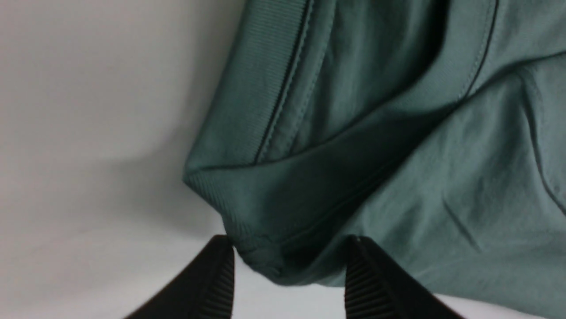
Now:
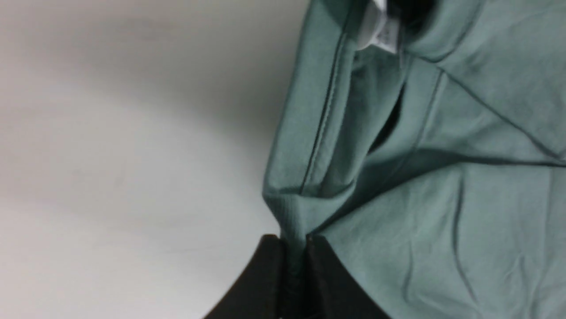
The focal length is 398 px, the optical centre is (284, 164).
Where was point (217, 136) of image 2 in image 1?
out of view
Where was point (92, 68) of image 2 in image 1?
out of view
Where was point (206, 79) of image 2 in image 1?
out of view
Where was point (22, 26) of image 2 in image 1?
out of view
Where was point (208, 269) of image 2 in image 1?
out of view
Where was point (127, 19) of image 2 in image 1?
out of view
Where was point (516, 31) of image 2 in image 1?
out of view
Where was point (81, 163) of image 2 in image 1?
out of view
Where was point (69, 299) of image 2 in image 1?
out of view
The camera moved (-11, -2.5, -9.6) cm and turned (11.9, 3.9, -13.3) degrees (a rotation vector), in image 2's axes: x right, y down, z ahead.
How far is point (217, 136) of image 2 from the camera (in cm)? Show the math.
Same point in image 1: out of view, so can't triangulate
Depth ≈ 16.6 cm
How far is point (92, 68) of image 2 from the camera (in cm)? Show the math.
Same point in image 1: out of view, so can't triangulate
Depth ≈ 14.4 cm
